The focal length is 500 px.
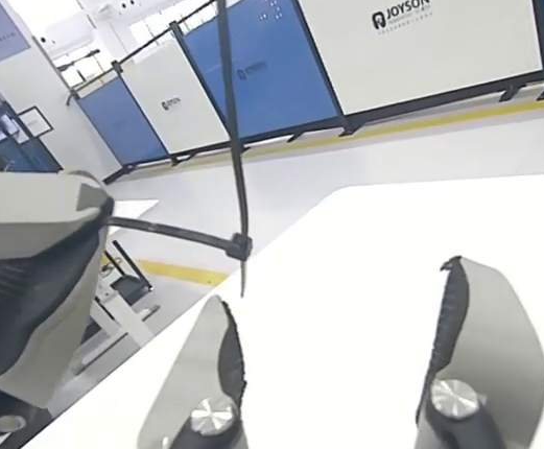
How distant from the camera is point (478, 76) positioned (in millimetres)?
2564

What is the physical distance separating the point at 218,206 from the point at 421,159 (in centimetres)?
141.3

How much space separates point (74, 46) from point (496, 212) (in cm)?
617.0

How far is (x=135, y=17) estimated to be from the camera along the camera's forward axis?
5899 millimetres

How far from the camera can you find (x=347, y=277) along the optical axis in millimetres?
500

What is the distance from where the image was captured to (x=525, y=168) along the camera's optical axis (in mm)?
1805

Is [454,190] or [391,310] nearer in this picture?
[391,310]

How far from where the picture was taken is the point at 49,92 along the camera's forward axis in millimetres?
5319

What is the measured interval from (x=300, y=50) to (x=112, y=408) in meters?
3.10

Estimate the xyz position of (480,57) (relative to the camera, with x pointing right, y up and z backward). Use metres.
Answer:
(1.126, 0.851, -2.507)

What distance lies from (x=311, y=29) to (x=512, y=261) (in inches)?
118.30

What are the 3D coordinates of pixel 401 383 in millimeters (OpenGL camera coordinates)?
(101, -119, -328)

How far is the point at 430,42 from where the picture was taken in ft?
8.68

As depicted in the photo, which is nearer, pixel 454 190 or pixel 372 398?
pixel 372 398

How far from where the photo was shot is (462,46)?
2541mm

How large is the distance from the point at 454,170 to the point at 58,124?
444.2 cm

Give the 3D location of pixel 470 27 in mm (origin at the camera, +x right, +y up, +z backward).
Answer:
(1038, 973, -2459)

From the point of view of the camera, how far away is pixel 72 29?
5.88 metres

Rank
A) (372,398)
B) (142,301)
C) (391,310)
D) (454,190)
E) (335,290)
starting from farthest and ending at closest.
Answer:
(142,301)
(454,190)
(335,290)
(391,310)
(372,398)

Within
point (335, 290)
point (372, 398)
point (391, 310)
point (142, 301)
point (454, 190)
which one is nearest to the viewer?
point (372, 398)

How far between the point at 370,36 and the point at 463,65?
581 mm

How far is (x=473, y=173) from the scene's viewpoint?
1.99 meters

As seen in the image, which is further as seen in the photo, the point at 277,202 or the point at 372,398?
the point at 277,202
